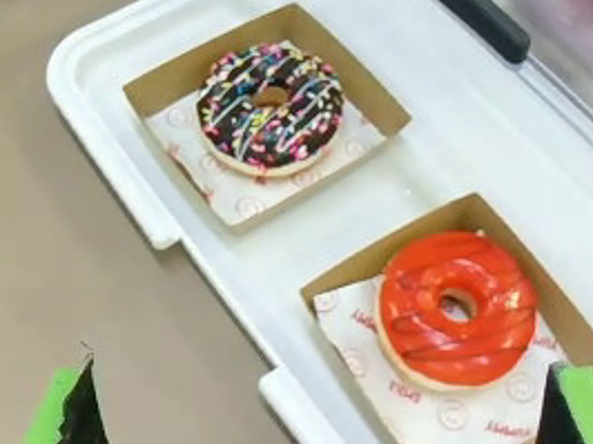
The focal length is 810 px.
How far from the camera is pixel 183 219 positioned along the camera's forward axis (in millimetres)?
495

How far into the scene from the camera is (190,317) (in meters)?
0.472

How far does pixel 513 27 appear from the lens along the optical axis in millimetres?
328

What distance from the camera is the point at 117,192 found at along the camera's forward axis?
51.0 cm

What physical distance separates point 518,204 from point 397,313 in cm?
13.2

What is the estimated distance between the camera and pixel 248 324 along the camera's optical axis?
451 millimetres

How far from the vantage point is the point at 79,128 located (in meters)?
0.501

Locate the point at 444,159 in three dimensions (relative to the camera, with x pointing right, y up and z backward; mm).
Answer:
(99, 41, -529)

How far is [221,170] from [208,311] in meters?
0.094

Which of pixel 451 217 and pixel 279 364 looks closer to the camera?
pixel 279 364

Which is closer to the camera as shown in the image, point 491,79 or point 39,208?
point 39,208

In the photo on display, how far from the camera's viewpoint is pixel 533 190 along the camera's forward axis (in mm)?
522

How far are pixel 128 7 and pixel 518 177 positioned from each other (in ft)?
0.976

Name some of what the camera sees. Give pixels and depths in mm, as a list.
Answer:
- red-glazed donut (458,309): 455 mm
- sprinkled chocolate donut (270,108): 502 mm

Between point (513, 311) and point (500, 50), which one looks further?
point (513, 311)

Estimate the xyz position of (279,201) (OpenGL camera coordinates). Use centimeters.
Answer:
(-1.0, 1.2, -49.4)

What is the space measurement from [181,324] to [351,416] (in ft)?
0.369

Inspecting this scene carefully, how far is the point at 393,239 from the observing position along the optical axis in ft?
1.530
